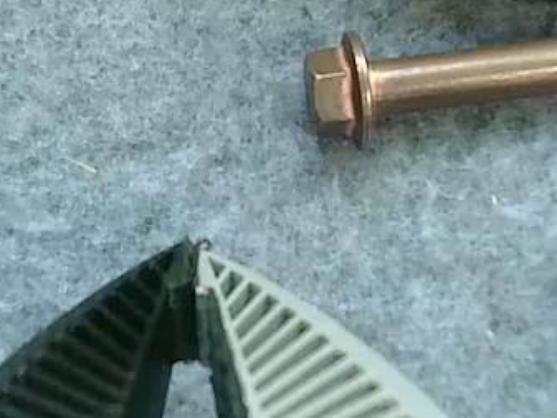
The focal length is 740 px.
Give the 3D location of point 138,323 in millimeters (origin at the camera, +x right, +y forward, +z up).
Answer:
(-21, 111, -17)

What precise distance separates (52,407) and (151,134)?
0.208 ft

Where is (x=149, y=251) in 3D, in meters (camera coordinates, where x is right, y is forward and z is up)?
(-0.025, 0.143, -0.008)

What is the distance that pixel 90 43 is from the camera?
14.4 centimetres

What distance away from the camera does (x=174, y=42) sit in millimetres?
143

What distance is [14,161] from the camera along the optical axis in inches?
5.70

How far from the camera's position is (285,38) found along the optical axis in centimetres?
14.1

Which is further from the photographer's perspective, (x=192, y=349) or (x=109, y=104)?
(x=109, y=104)

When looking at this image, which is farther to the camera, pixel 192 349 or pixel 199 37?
pixel 199 37

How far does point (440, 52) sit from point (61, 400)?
0.275 ft

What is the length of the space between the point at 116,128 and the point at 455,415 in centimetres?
8.2

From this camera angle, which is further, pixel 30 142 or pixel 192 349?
pixel 30 142

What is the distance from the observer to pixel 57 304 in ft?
0.47

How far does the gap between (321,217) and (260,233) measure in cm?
1.2

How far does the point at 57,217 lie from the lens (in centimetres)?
14.4

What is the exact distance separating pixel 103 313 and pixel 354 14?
0.07 meters

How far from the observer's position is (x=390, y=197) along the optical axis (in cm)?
14.0

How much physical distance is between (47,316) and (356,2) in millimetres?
85

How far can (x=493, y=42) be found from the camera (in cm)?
13.9

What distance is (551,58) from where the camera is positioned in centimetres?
12.8

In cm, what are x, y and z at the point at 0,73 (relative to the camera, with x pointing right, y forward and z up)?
(-5.6, 14.5, 2.7)
